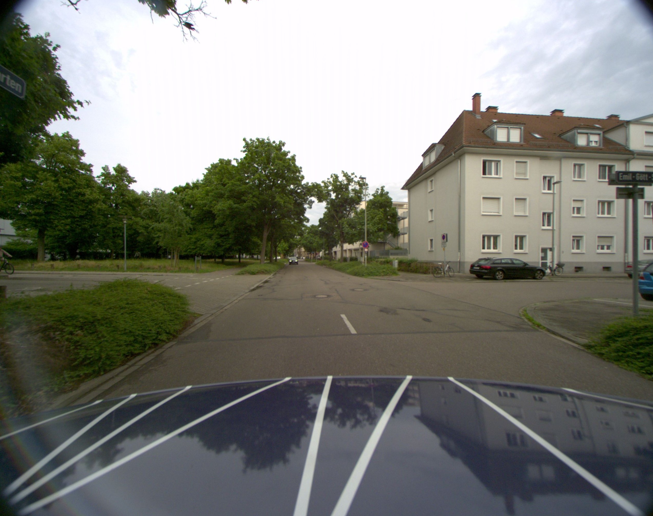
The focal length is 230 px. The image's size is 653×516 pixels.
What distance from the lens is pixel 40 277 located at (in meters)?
14.9

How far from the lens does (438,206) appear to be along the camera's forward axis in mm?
22671

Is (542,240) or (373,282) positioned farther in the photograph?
(542,240)

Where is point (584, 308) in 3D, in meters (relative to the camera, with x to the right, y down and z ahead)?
(8.67, 1.68, 7.73)

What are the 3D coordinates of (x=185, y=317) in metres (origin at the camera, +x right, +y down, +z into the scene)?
(-3.15, 1.32, 5.30)

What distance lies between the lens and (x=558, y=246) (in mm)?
19645

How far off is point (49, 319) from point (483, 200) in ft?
76.9

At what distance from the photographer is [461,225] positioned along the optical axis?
19344 mm

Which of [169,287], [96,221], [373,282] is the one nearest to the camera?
[169,287]

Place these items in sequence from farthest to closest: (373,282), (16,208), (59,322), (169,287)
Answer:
(16,208) > (373,282) > (169,287) > (59,322)

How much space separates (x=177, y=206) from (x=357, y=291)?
19.7 m

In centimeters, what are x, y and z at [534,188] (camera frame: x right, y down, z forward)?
(1728, -574, 1920)

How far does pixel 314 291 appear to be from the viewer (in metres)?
11.0

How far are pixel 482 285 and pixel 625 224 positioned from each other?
1862cm

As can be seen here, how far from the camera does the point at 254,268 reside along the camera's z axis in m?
21.5

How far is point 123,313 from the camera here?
400cm

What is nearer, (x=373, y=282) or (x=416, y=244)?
(x=373, y=282)

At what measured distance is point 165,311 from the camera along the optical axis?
16.0ft

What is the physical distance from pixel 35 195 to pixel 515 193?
3865 centimetres

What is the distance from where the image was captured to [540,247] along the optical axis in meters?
19.5

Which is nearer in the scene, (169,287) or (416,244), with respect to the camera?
(169,287)

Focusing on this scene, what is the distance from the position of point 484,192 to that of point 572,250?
933 cm

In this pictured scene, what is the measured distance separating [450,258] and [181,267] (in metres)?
23.8
